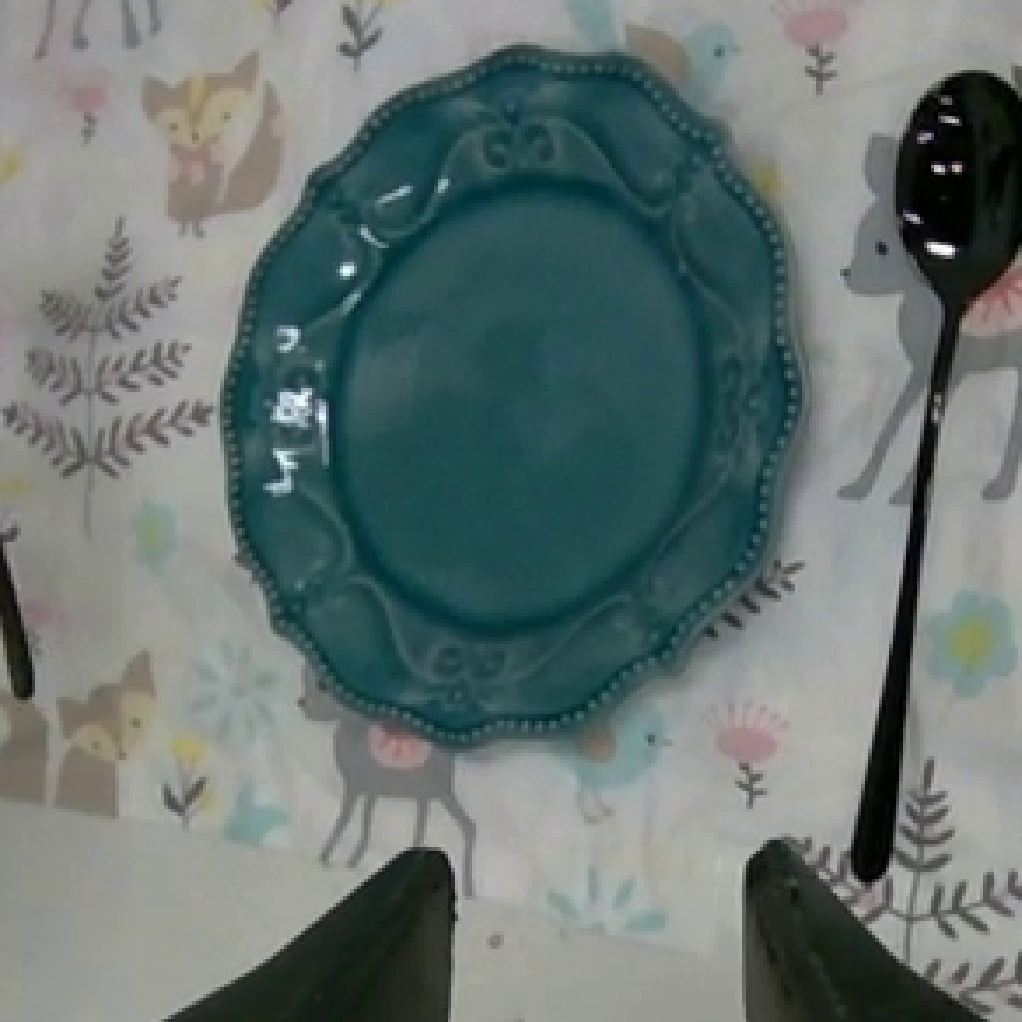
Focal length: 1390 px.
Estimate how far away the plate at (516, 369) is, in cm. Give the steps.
Real size ≈ 20.2 cm
Edge pixels: (483, 59), (541, 732)
Size in the image = sqrt((541 - 483)^2 + (732 - 59)^2) = 675 px
Distance from the camera = focal length * real size / size in the image = 1390 * 20.2 / 675 = 41.6 cm
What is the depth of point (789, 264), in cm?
36.4
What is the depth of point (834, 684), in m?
0.375
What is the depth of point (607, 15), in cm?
41.0
